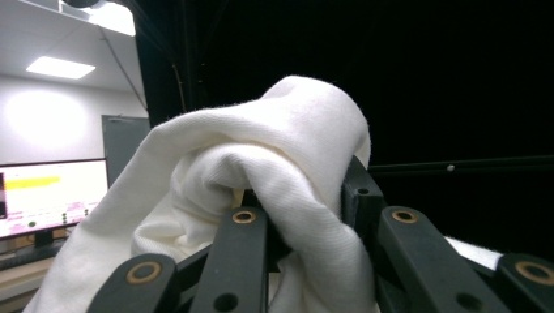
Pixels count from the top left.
Input: Please tell me whether the spot at (56,91) or the spot at (56,214) is farther from the camera.
A) the spot at (56,91)
B) the spot at (56,214)
Output: A)
Input: distance from camera to the spot at (135,21)?
A) 1.24 m
B) 0.59 m
Output: A)
Input: The spot at (170,73) is how far from the spot at (56,91)?
A) 3.67 m
B) 5.15 m
C) 7.21 m
Output: A)
Input: Estimate how far from the lens the spot at (527,248) is.
A) 0.37 m
B) 1.26 m
C) 0.83 m
D) 0.55 m
Output: C)
Input: How far does the spot at (170,73) lie from the point of view of this shot?
A) 2.18 m
B) 1.36 m
Output: B)
Input: The spot at (298,223) vs the spot at (216,99), which is nearer the lens?
A) the spot at (216,99)
B) the spot at (298,223)
Output: B)
